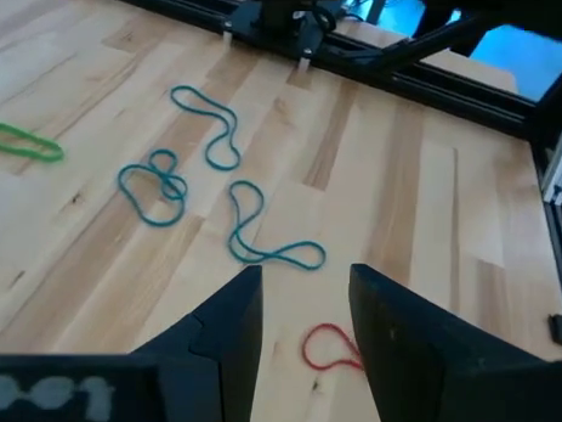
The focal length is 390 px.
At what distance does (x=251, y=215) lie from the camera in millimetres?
339

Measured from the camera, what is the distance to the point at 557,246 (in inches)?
15.50

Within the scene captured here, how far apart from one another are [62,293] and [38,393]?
0.264 metres

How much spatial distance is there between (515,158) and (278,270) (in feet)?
1.152

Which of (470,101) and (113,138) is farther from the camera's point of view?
(470,101)

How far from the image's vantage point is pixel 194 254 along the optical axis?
304 mm

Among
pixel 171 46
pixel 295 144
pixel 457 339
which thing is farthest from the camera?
pixel 171 46

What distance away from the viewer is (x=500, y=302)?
0.334m

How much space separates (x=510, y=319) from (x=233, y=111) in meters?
0.328

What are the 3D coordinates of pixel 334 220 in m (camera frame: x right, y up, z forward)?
(0.048, -0.009, 0.355)

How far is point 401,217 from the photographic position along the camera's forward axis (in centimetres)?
37.6

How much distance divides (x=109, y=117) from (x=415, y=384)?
38.7cm

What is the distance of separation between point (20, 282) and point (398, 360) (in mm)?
274

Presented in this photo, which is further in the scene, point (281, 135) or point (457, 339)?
point (281, 135)

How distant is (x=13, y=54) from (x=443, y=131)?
49.8 centimetres

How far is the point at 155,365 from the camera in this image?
3.5cm

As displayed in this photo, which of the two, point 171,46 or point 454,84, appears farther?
point 454,84

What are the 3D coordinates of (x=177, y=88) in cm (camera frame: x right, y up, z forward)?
(-11.5, 13.6, 43.5)

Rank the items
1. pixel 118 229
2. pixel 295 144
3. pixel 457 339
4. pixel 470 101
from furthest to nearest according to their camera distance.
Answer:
pixel 470 101
pixel 295 144
pixel 118 229
pixel 457 339

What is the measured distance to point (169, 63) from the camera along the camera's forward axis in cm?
46.1

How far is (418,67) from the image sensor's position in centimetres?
53.6

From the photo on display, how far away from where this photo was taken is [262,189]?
362mm

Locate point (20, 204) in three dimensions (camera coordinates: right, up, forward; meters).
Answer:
(-0.203, 0.005, 0.300)
